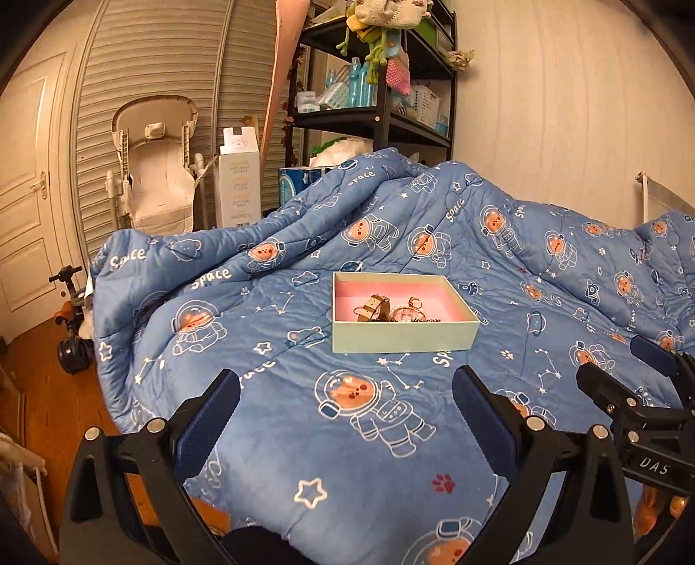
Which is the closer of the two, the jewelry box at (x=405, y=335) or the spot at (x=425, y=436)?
The spot at (x=425, y=436) sits closer.
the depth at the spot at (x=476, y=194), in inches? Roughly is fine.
Estimated at 22in.
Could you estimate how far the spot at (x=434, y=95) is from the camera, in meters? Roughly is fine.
About 1.01m.
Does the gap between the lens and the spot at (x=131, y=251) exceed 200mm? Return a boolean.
True
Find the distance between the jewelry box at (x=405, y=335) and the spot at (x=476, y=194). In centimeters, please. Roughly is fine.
About 44cm apart.
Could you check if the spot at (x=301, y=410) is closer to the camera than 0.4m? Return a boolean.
True
